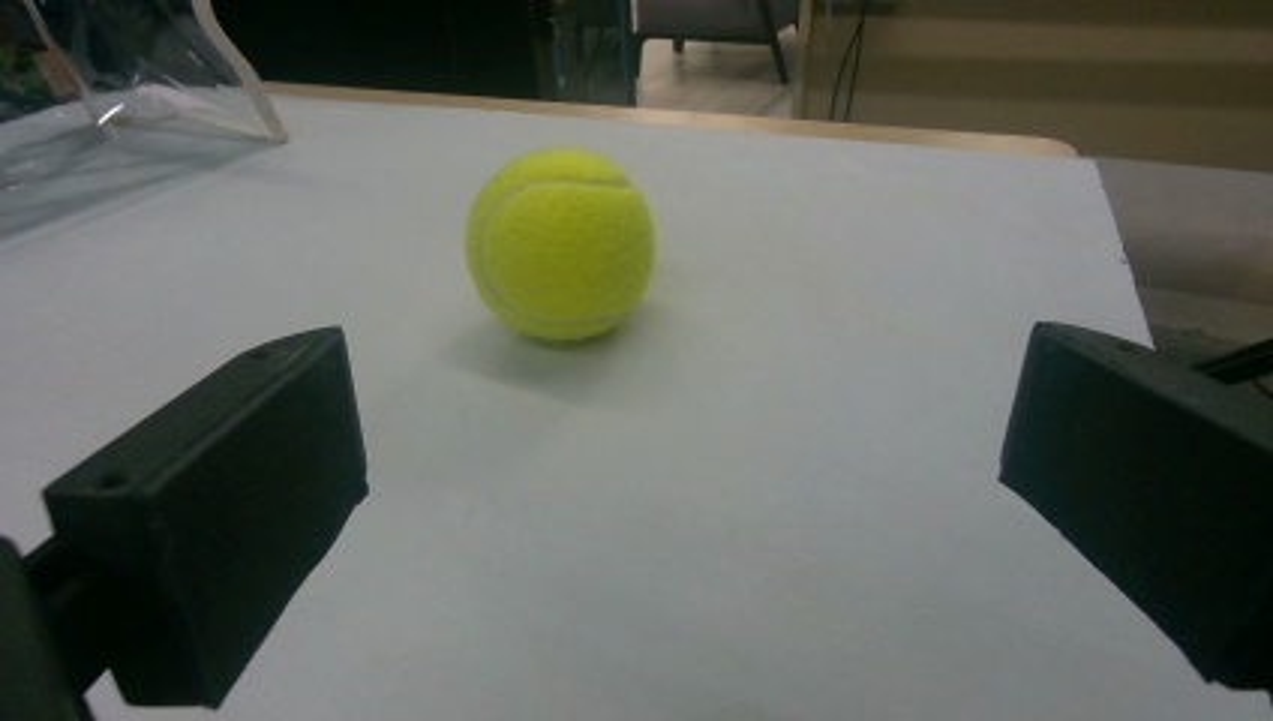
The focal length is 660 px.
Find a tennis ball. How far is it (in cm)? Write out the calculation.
Position in the image: (559, 217)
Edge pixels: (559, 148), (559, 337)
Span in pixels = 337 - 148 = 189 px
True span ~ 6.2 cm
Distance from the camera = focal length * true span / span in pixels = 660 * 6.2 / 189 = 21.7 cm
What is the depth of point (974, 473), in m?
0.178
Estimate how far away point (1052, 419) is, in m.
0.080
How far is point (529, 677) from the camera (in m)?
0.139
